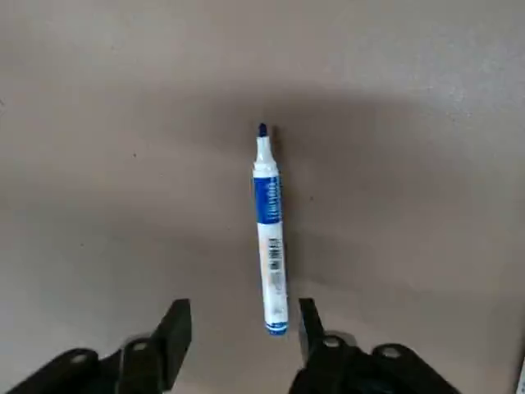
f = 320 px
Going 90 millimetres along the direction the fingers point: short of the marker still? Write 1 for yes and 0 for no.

0

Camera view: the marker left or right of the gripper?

right

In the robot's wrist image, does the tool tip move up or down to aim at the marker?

up

